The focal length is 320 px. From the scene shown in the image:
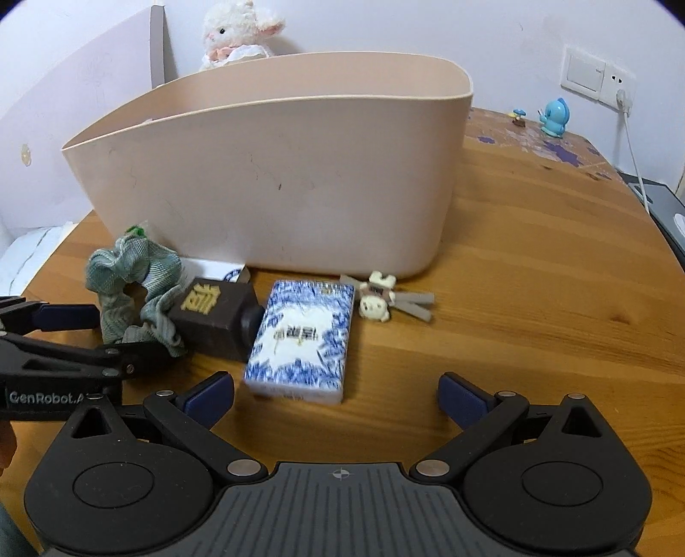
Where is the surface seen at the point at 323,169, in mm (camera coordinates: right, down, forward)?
(-8, -60, 137)

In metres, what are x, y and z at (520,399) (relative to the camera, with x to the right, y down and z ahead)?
(0.054, 0.030, 0.084)

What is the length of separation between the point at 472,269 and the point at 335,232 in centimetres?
10.5

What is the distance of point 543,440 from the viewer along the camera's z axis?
0.060m

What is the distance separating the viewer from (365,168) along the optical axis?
133 mm

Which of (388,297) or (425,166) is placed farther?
(388,297)

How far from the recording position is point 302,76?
0.867 feet

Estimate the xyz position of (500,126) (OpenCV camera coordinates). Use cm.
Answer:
(25.4, -28.4, 41.4)

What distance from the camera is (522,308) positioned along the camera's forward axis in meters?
0.188

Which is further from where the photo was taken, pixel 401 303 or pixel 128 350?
pixel 401 303

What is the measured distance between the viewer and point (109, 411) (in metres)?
0.069

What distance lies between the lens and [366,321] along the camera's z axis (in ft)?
0.616

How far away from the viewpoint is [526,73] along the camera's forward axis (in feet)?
1.297

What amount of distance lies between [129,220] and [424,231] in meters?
0.203

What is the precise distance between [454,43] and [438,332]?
53.4 cm

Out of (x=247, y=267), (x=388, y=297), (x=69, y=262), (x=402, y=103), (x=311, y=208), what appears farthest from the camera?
(x=69, y=262)

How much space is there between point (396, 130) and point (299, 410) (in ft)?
0.451

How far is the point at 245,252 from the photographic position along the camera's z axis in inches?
7.68

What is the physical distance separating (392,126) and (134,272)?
0.160 meters

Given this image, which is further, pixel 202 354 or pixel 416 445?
pixel 202 354

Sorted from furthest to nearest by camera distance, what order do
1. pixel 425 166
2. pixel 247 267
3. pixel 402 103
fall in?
pixel 247 267
pixel 425 166
pixel 402 103

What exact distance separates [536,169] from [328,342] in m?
0.343

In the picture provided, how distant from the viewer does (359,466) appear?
0.059 m
